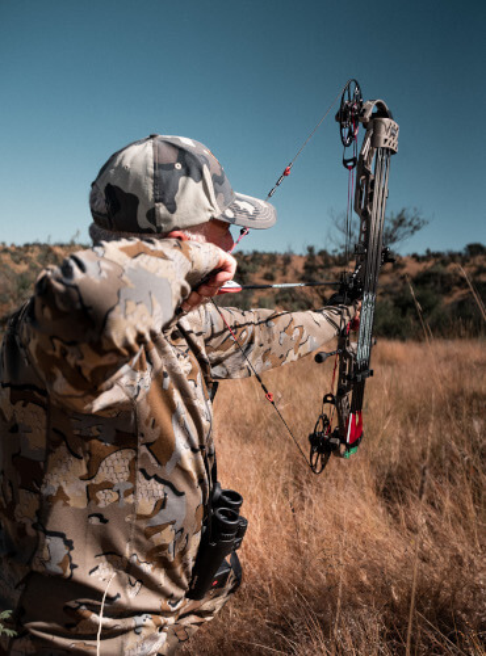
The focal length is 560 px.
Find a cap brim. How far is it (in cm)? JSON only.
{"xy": [250, 213], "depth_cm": 83.9}
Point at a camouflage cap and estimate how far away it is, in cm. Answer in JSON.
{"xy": [170, 189], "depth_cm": 71.2}
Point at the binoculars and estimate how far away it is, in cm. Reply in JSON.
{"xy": [218, 542], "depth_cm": 81.6}
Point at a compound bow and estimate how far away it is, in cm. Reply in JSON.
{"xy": [363, 276], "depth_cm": 129.6}
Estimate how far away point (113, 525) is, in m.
0.688
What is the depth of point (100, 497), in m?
0.679
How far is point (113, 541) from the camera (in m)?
0.689
